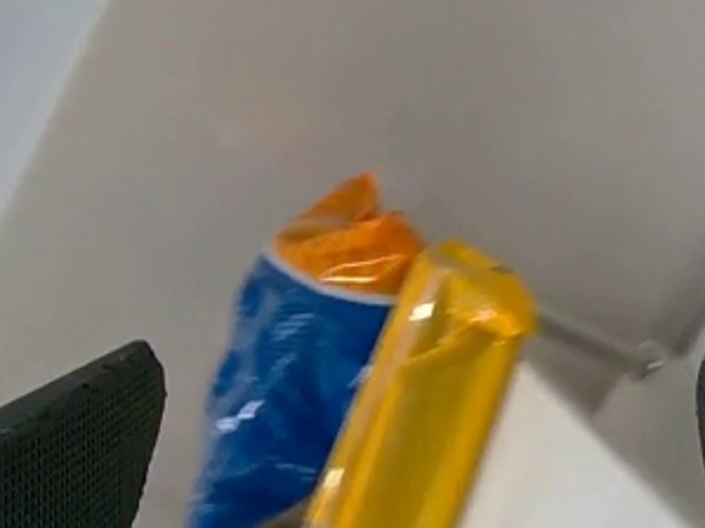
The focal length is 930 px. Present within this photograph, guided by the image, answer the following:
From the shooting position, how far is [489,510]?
1.290 ft

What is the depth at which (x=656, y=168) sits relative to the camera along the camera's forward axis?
2.414 feet

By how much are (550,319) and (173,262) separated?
28.1 centimetres

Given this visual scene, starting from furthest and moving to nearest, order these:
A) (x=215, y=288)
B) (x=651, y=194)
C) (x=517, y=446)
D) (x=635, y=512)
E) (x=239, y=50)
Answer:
(x=651, y=194) → (x=215, y=288) → (x=239, y=50) → (x=517, y=446) → (x=635, y=512)

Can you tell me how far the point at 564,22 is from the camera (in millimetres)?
666

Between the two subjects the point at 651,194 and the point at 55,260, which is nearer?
the point at 55,260

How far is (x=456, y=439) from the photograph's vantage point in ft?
1.342

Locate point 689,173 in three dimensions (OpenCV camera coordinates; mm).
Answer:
(281, -76, 746)

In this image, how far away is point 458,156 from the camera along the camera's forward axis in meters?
0.686

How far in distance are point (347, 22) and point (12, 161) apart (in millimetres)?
237

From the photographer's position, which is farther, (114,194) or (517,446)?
(114,194)

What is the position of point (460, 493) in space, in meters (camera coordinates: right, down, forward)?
(0.048, 0.101, 0.407)

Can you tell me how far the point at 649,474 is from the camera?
1.079 feet

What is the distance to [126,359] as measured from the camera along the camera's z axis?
143 mm

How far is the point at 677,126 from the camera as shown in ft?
2.382

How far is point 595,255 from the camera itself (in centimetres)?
75.2

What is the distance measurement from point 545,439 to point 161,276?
1.196 feet

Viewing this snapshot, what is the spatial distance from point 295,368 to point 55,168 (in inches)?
9.29

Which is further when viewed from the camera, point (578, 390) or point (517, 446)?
point (578, 390)

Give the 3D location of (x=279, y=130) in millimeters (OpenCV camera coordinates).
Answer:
(-49, -91, 645)

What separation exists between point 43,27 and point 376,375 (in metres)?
0.341

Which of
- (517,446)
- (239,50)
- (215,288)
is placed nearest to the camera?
(517,446)

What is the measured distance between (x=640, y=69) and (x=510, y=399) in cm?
38.8
